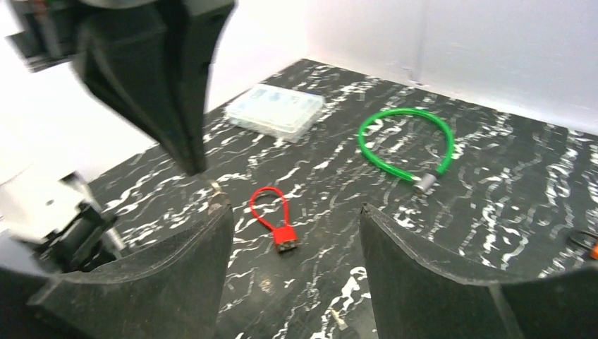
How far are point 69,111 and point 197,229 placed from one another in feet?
2.25

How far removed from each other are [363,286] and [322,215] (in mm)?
136

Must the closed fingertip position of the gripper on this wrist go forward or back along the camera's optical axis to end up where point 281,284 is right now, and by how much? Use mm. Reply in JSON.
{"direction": "forward", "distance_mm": 277}

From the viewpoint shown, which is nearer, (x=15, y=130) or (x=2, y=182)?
(x=2, y=182)

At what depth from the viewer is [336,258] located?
44.5 cm

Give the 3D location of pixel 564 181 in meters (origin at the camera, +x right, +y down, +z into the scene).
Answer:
(0.431, 0.014, 0.491)

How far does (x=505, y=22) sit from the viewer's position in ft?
1.89

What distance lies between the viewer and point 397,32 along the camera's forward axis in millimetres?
737

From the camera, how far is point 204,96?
0.523 feet

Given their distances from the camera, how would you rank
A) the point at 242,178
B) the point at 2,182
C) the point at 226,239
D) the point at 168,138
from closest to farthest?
the point at 226,239
the point at 168,138
the point at 2,182
the point at 242,178

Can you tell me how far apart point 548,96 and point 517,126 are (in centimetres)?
8.3

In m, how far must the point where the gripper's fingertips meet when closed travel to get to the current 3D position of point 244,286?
0.32

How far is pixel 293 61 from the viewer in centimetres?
97.8

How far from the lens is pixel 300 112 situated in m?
0.68

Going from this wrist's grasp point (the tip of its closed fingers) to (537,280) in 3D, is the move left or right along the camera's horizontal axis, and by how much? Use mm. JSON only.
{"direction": "right", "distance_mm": 41}

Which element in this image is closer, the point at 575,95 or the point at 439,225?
the point at 439,225

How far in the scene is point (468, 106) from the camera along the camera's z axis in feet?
2.21

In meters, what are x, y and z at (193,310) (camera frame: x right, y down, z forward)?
(-0.033, 0.043, 0.094)

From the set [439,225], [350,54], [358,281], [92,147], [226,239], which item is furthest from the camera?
[350,54]

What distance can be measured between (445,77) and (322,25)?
38.4 centimetres

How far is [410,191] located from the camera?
0.52 meters

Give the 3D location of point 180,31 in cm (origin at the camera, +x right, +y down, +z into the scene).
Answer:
(-4.6, -5.4, 11.7)

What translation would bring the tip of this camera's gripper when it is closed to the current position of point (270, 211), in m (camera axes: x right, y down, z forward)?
(-0.042, 0.049, 0.378)

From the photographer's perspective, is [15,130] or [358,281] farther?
[15,130]

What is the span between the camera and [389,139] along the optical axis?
0.63 meters

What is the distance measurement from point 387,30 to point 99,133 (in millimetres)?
719

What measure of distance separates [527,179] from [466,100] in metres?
0.26
